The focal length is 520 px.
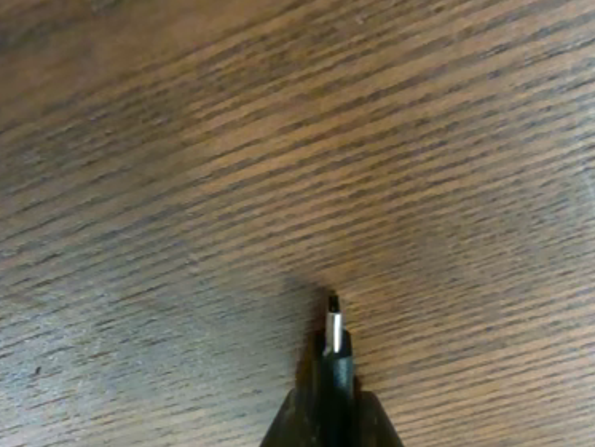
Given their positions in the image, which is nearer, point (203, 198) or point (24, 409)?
point (203, 198)

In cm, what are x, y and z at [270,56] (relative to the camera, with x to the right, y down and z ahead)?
(-0.3, -2.2, 7.0)

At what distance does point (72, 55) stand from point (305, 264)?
45 mm

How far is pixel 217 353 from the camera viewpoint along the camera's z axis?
0.313 ft

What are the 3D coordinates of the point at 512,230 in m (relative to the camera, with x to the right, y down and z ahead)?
(0.034, 0.001, 0.079)

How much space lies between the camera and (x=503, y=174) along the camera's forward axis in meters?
0.075

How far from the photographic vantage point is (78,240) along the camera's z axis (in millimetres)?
87

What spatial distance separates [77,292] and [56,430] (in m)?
0.036

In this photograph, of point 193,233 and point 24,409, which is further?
point 24,409

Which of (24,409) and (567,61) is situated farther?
(24,409)

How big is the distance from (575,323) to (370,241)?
39mm

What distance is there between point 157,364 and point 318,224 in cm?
4.2

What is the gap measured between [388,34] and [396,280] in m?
0.039

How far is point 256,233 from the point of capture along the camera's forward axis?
0.272ft

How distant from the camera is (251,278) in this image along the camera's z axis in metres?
0.087

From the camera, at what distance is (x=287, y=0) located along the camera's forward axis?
0.219 ft

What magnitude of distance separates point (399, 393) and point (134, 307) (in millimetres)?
51

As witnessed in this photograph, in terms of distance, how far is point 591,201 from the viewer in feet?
0.247

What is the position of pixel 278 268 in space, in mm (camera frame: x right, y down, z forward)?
(-3, 7, 86)

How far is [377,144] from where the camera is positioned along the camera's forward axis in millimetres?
74

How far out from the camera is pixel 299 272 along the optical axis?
0.281 feet
